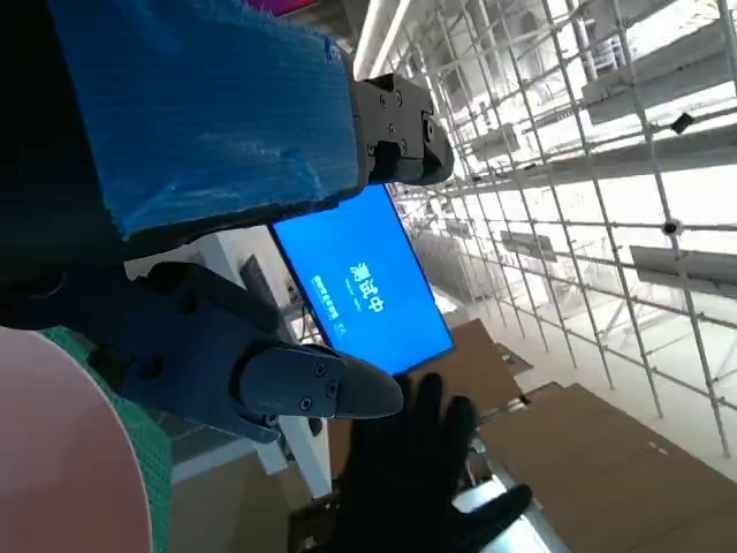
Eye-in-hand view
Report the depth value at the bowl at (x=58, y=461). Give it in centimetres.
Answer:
Estimated at 28.3 cm.
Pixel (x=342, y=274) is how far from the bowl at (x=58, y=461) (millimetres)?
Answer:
They're about 974 mm apart.
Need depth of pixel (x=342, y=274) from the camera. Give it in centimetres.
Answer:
Maybe 124.0 cm.
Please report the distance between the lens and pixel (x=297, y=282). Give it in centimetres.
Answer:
Approximately 123.3 cm.
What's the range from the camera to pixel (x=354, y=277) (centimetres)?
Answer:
The camera is 124.4 cm from pixel (x=354, y=277).
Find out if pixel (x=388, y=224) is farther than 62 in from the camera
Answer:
No
